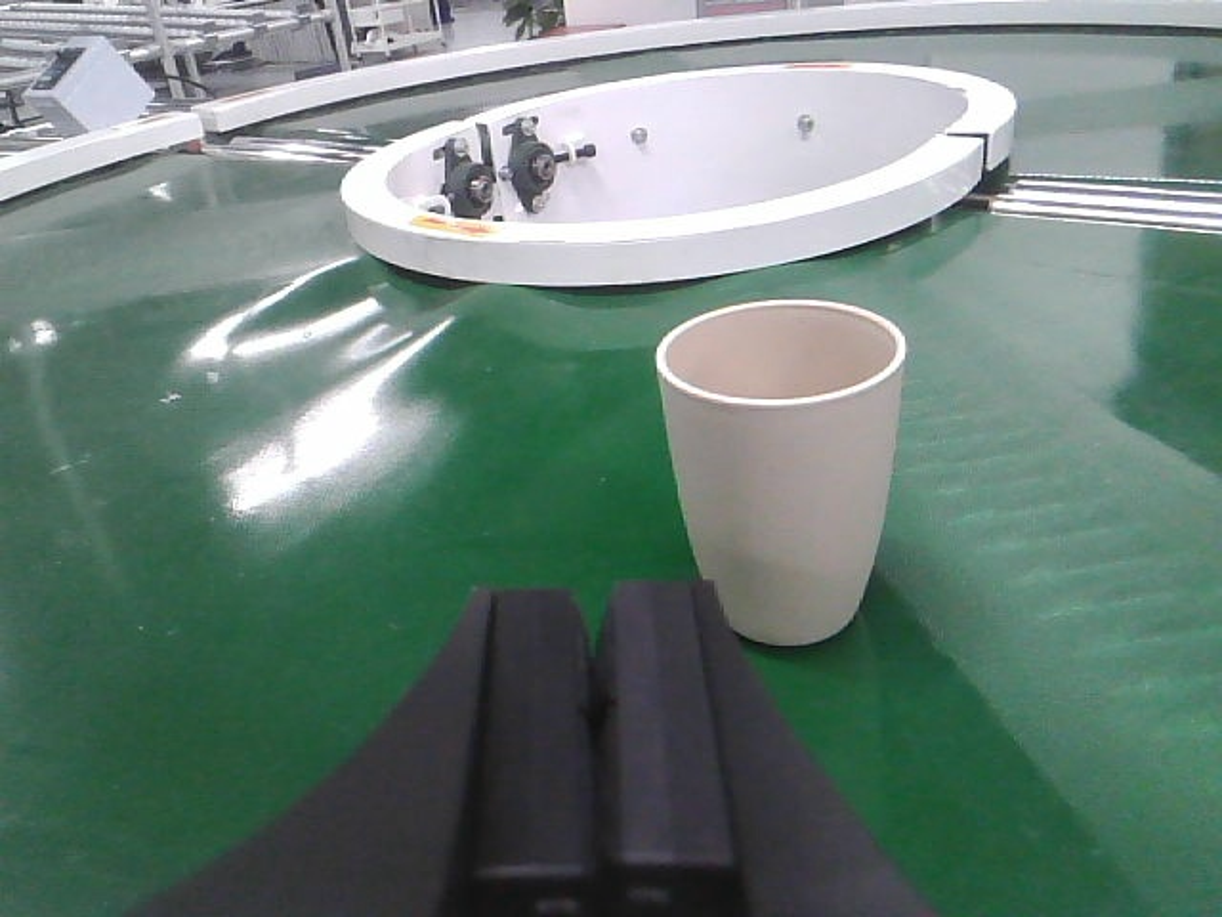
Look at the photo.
Q: Depth to the beige cup @ (x=783, y=465), please. (Unit: cm)
A: 28.0
Q: width of the beige cup @ (x=783, y=465) in cm?
A: 6.8
Q: I need the length of the beige cup @ (x=783, y=465). (Unit: cm)
A: 11.8
